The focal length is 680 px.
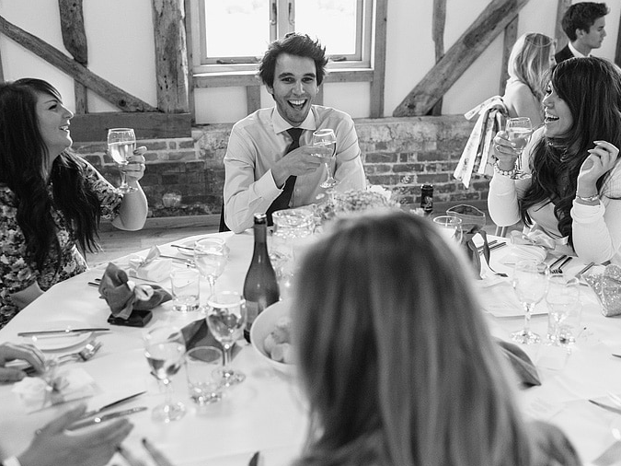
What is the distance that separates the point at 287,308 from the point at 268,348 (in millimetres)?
154

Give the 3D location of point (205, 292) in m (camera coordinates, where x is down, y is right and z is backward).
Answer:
(0.17, -0.31, -2.00)

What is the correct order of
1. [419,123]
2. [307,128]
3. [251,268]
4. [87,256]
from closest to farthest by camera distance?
[251,268] → [307,128] → [87,256] → [419,123]

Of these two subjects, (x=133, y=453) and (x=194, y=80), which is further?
(x=194, y=80)

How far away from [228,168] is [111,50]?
2472 mm

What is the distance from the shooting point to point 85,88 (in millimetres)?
4886

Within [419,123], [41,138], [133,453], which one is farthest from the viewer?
[419,123]

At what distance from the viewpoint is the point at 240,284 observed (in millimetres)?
2033

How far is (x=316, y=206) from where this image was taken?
2.21 meters

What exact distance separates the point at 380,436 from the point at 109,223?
14.8 feet

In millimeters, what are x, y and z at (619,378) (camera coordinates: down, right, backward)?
(317, 676, -1502)

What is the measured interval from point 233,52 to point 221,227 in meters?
2.40

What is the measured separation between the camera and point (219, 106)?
5156 millimetres

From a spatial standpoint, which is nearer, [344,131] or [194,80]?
[344,131]

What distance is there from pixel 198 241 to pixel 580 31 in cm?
383

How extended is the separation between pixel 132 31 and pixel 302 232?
343cm

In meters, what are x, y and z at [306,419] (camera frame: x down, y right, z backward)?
(0.37, -0.01, -1.33)

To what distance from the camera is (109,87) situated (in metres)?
4.89

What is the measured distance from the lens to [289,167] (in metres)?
2.55

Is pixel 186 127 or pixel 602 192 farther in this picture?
pixel 186 127

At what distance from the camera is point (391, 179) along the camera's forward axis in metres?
5.46

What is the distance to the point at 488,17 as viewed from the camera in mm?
5336

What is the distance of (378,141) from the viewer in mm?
5322
